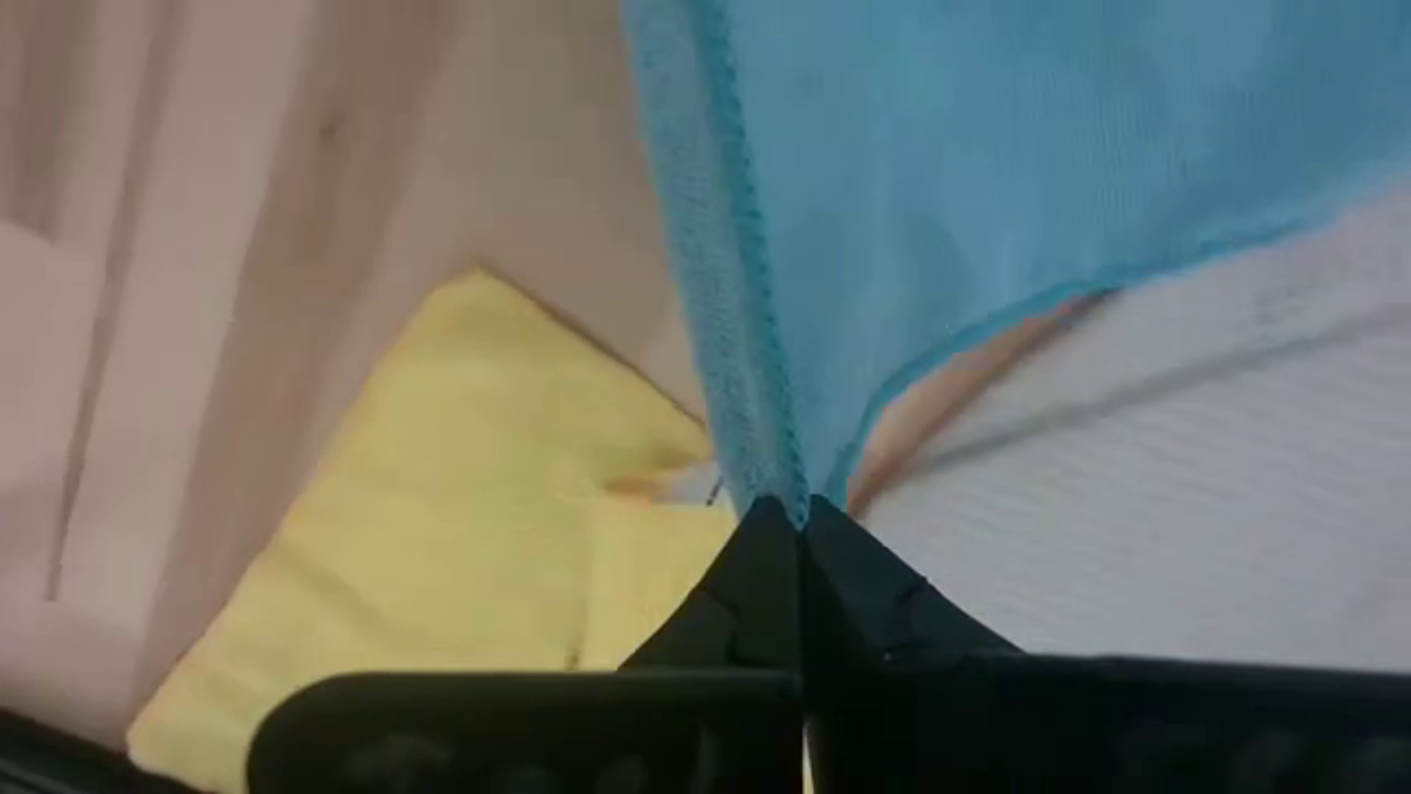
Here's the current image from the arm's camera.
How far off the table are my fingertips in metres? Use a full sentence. The fingertips are 0.135 meters off the table.
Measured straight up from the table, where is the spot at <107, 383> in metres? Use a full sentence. Measured up from the table, the spot at <107, 383> is at 0.000 meters.
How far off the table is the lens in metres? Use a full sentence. The lens's height over the table is 0.231 meters.
